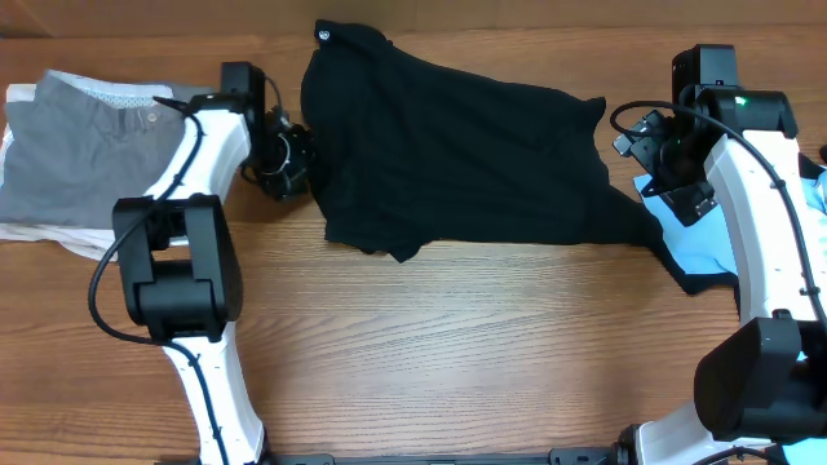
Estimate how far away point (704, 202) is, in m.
0.721
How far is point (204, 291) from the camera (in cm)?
53.6
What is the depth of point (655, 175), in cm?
71.3
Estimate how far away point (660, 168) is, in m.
0.688
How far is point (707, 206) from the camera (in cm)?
72.0
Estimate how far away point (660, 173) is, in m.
0.696
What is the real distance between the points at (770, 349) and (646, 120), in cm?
39.8
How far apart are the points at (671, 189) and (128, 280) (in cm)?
60.1
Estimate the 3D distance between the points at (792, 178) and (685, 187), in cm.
21.3
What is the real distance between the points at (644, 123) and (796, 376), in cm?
37.5
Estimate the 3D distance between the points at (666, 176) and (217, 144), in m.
0.506
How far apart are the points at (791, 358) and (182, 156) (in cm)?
55.8
